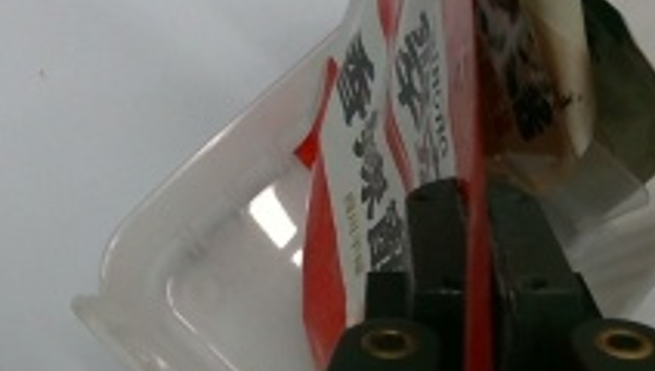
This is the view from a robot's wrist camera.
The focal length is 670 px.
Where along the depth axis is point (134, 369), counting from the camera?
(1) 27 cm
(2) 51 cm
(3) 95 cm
(1)

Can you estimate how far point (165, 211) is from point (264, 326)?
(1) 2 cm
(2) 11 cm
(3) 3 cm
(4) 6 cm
(4)

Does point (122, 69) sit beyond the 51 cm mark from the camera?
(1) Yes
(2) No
(2)

